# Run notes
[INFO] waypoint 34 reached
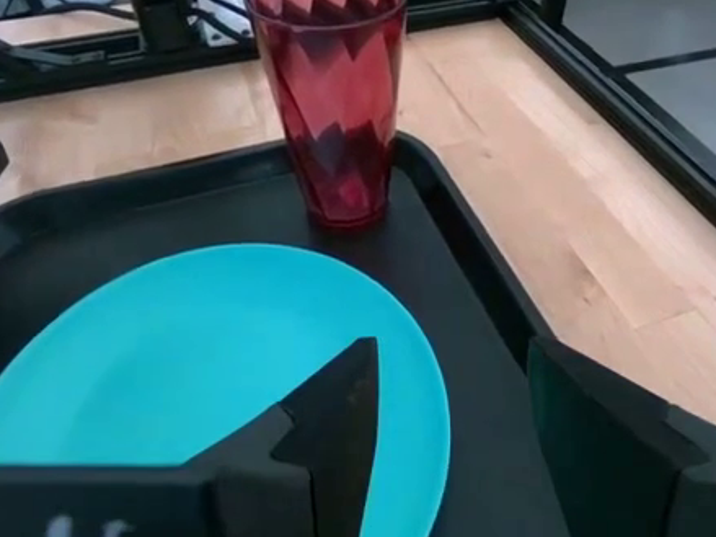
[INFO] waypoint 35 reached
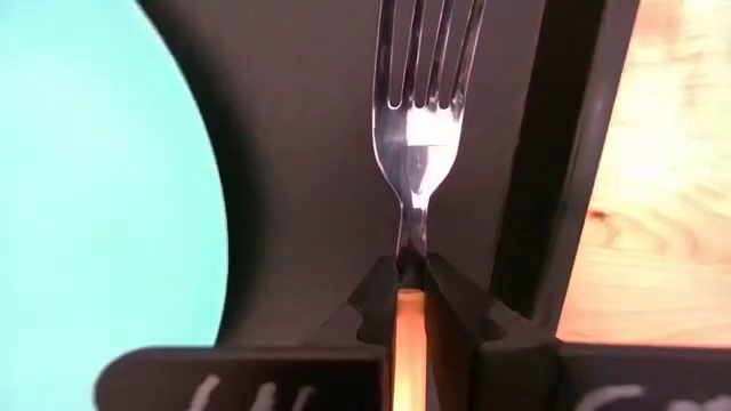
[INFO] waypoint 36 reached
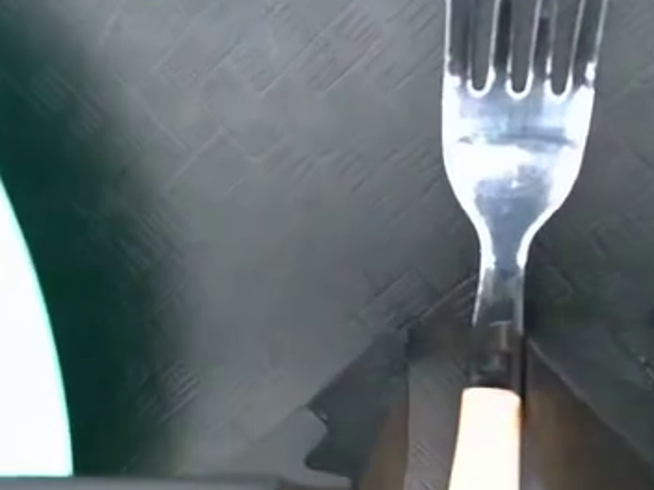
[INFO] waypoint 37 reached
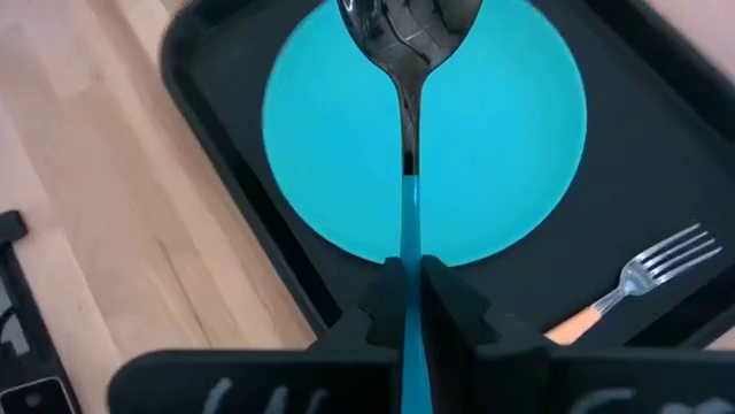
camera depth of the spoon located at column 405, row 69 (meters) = 0.102
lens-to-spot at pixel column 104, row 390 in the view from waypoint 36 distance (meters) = 0.131
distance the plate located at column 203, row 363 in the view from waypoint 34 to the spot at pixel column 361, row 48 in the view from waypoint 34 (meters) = 0.201
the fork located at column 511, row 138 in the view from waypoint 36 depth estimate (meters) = 0.097
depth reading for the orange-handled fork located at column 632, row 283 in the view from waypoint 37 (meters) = 0.272
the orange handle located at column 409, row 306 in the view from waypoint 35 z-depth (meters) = 0.094
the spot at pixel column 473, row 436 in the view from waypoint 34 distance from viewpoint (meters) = 0.283
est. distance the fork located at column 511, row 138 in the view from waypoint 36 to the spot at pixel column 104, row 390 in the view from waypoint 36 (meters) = 0.096
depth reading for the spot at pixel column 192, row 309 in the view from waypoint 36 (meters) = 0.124
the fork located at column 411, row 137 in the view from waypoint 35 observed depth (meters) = 0.102
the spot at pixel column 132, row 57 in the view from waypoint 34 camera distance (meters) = 0.538
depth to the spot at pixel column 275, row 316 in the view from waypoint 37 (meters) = 0.293
